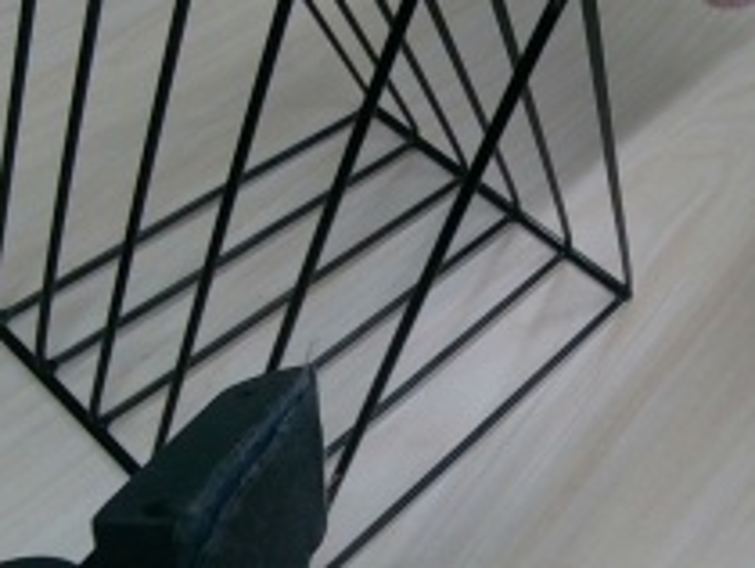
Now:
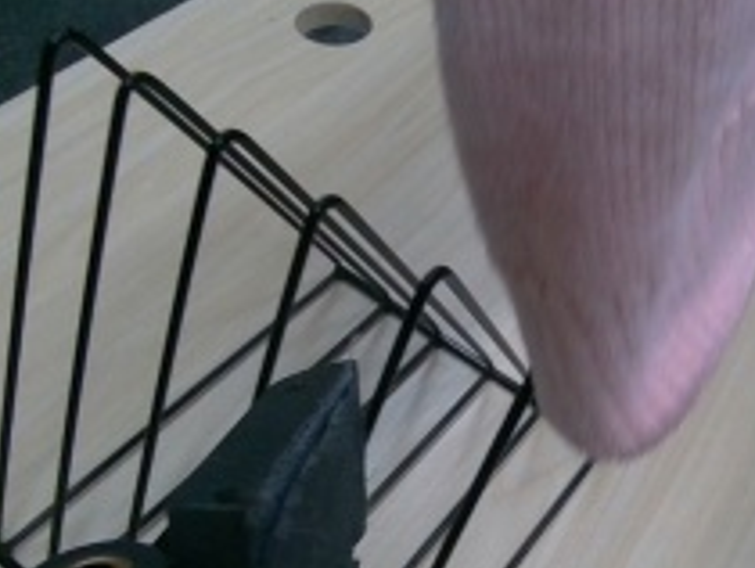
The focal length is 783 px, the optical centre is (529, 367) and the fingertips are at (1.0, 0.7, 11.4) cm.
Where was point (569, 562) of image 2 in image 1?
[584, 394]
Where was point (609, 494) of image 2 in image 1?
[633, 336]
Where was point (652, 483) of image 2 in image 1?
[680, 330]
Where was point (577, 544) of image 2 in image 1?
[594, 378]
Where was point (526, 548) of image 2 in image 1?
[539, 376]
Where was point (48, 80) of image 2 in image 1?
out of view
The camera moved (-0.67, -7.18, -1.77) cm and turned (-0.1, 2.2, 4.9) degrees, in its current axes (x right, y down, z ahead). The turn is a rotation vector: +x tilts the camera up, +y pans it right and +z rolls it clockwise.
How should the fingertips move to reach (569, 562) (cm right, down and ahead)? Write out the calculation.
In image 1: (584, 394)
Lens distortion: small
Without the rotation = (584, 394) rotated by (0.1, -2.2, -4.9) degrees = (556, 389)
Disparity in y = 389 - 562 = -173 px
Pixels from centre = 389 - 367 = 22 px
Depth = (focal length · move down - pixels from centre · move ahead) / disparity = (783 · (-7.18) - 22 · (-1.77)) / (-173) = (-5621.94 - (-38.94)) / (-173) = -5583 / (-173) = 32.3 cm
Right of the camera = (x - centre x) · depth / focal length = (569 - 529) · 32.3 / 783 = 1.7 cm
Down from the camera = (y - centre y) · depth / focal length = (562 - 367) · 32.3 / 783 = 8.0 cm
From the fingertips = (right, down, depth) - fingertips = (1.7, 8.0, 32.3) - (1.0, 0.7, 11.4) = (0.7, 7.3, 20.9) cm
Is that point where the fingertips would close? no
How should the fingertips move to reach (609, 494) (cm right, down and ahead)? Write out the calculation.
In image 1: (633, 336)
Lens distortion: small
Without the rotation = (633, 336) rotated by (0.1, -2.2, -4.9) degrees = (600, 327)
Disparity in y = 327 - 494 = -167 px
Pixels from centre = 327 - 367 = -40 px
Depth = (focal length · move down - pixels from centre · move ahead) / disparity = (783 · (-7.18) - (-40) · (-1.77)) / (-167) = (-5621.94 - 70.8) / (-167) = -5692.74 / (-167) = 34.1 cm
Right of the camera = (x - centre x) · depth / focal length = (609 - 529) · 34.1 / 783 = 3.5 cm
Down from the camera = (y - centre y) · depth / focal length = (494 - 367) · 34.1 / 783 = 5.5 cm
From the fingertips = (right, down, depth) - fingertips = (3.5, 5.5, 34.1) - (1.0, 0.7, 11.4) = (2.5, 4.8, 22.7) cm
Is that point where the fingertips would close? no
